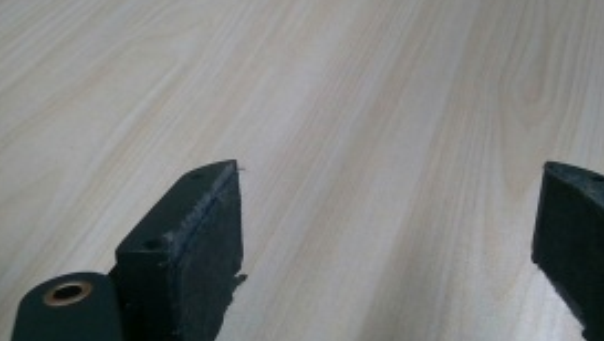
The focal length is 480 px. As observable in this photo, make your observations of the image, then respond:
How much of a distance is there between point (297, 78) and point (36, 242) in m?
0.12

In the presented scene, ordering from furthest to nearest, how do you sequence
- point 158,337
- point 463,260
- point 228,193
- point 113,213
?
point 113,213, point 463,260, point 228,193, point 158,337

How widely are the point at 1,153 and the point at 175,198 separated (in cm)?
15.3

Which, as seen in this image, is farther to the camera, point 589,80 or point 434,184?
point 589,80

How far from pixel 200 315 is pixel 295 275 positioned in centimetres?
8.5

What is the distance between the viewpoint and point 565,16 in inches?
9.41

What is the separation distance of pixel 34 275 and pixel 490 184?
16.5cm

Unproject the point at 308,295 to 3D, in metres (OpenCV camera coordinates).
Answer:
(0.003, 0.041, 0.159)

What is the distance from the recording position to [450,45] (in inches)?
9.01

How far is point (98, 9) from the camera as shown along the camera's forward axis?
259mm

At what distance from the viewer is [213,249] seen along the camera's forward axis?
8.6 cm

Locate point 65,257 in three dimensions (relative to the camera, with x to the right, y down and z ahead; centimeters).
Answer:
(-8.1, 3.0, 17.4)

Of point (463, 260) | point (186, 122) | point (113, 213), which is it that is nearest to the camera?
point (463, 260)

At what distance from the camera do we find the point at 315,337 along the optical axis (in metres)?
0.15

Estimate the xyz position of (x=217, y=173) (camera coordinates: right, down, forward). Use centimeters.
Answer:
(-1.6, 0.1, 9.5)

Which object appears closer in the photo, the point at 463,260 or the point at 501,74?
the point at 463,260

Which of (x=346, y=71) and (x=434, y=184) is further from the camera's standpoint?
(x=346, y=71)

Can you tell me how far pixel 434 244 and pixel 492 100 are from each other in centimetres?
7.9

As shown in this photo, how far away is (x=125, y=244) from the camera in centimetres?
7.3

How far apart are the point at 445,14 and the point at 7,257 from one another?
219 millimetres

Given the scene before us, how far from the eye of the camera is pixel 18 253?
176 mm

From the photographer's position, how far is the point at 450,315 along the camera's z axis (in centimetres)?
15.2

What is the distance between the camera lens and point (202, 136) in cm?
20.3
